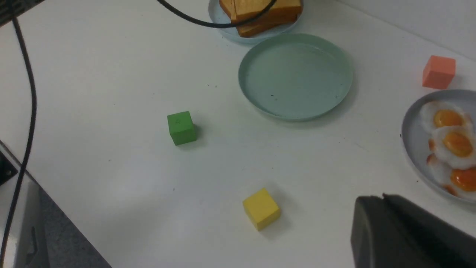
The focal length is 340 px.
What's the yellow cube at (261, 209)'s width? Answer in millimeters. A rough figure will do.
38
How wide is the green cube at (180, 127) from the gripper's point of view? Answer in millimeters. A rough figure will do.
36
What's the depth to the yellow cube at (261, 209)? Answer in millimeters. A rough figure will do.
428
